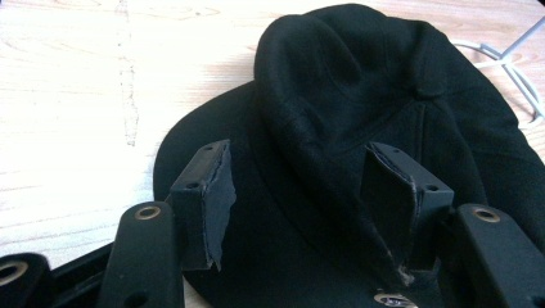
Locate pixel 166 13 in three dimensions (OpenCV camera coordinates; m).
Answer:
(-0.092, -0.123, 0.243)

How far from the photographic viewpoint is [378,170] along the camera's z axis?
9.5 cm

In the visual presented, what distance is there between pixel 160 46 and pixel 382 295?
22.9 centimetres

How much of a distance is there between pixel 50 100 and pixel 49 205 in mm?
72

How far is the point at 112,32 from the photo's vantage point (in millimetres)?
216

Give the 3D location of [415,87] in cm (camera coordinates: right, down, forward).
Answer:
(11.5, -5.2, 22.0)

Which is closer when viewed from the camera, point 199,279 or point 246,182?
point 199,279

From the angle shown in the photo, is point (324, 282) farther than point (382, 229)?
Yes

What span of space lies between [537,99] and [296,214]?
1.140 ft

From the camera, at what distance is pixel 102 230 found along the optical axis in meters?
0.143

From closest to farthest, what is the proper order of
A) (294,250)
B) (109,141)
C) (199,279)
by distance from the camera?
(199,279) → (294,250) → (109,141)

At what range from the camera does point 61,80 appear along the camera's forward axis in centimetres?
18.2

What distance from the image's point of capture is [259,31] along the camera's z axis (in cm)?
26.3

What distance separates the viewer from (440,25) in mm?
379

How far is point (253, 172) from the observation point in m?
0.171

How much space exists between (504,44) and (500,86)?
0.129m

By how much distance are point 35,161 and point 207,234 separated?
136 mm

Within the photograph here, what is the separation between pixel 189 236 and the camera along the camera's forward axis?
0.077m

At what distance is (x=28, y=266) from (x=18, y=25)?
0.733ft

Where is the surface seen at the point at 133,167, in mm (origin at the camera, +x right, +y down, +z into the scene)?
(-82, 8, 164)

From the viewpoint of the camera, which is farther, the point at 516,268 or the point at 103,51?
the point at 103,51

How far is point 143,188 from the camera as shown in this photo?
0.525 feet

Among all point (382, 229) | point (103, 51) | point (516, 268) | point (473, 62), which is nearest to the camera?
point (516, 268)
